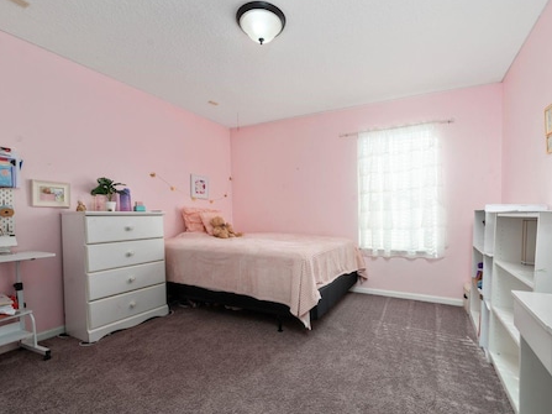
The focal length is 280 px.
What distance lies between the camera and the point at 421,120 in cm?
310

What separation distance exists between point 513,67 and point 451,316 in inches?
92.4

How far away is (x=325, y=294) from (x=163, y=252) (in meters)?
1.67

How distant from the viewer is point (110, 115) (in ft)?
9.56

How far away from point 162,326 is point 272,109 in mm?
2769

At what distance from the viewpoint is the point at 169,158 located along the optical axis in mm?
3487

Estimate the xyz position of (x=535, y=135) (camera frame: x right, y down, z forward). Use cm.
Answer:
(190, -51, 194)

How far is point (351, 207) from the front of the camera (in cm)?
347

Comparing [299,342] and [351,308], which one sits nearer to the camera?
[299,342]

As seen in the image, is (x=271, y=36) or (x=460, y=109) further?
(x=460, y=109)

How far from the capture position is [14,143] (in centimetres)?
229

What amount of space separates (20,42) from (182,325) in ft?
8.49

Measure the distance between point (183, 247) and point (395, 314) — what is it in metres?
2.25

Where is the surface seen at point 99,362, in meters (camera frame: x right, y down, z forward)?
(-1.20, 1.08, 1.92)

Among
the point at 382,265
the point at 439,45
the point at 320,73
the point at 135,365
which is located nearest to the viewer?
the point at 135,365

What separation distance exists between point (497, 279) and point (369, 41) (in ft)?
6.46

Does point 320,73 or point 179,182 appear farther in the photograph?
point 179,182

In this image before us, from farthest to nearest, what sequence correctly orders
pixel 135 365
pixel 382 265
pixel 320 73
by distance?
pixel 382 265, pixel 320 73, pixel 135 365

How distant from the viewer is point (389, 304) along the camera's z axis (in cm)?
289

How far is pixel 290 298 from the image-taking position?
219cm

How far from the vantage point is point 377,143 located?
3306 millimetres

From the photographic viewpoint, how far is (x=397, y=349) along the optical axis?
192 centimetres

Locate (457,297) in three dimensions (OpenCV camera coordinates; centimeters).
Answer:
(201, 100, 284)
